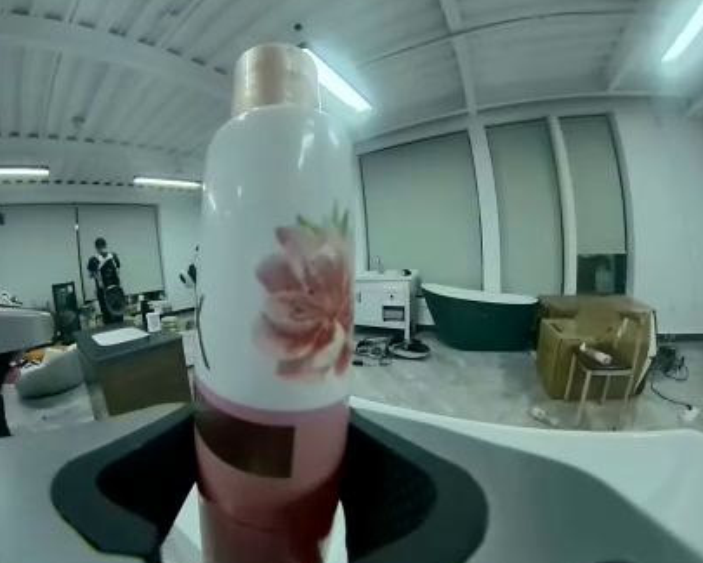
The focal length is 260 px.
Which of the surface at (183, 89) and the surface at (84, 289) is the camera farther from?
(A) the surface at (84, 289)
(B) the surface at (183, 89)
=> (A)
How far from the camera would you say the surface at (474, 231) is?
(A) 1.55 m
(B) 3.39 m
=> (B)
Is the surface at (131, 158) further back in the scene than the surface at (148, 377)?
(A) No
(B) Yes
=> (B)
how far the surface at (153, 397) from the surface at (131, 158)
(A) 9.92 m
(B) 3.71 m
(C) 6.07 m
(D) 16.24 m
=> (B)
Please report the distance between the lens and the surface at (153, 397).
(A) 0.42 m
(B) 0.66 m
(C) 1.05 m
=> (C)
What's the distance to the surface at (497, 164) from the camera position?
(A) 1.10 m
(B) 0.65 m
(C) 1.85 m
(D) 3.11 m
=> (D)
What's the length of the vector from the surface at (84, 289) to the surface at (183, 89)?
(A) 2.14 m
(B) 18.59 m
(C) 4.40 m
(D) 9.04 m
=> (C)
